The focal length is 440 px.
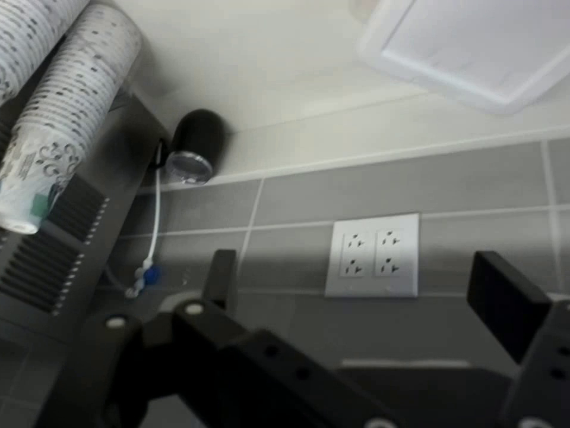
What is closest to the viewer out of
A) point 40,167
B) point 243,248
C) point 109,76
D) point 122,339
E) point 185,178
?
point 122,339

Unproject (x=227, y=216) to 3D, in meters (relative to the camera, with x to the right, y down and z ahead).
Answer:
(-0.096, 0.004, 0.727)

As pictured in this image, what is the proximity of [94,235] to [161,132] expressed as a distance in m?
0.26

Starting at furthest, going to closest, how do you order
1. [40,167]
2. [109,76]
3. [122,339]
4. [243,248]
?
[243,248] → [109,76] → [40,167] → [122,339]

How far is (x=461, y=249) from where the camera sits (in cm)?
52.2

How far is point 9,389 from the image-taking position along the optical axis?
2.401 ft

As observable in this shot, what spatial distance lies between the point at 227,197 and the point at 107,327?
0.66 metres

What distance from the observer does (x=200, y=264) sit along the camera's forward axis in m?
0.70

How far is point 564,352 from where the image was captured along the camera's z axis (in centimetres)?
9.3

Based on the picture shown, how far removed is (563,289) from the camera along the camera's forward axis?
0.45m

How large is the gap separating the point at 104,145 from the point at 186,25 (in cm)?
24.0

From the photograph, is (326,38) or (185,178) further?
(185,178)

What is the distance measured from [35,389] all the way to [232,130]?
1.832 feet

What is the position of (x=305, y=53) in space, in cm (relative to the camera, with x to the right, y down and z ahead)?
(2.9, -23.4, 63.8)

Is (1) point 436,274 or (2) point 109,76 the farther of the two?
(2) point 109,76

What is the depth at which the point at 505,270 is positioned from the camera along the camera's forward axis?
0.14 metres

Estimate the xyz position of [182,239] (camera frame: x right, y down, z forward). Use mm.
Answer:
(-177, 45, 745)

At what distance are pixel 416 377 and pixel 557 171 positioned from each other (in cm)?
52.5

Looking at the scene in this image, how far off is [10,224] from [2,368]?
421 mm

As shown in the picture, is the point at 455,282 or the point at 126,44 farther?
the point at 126,44

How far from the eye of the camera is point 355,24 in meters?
0.58

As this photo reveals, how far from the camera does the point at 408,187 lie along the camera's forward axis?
0.60 m

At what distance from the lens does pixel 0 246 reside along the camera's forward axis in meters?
0.55
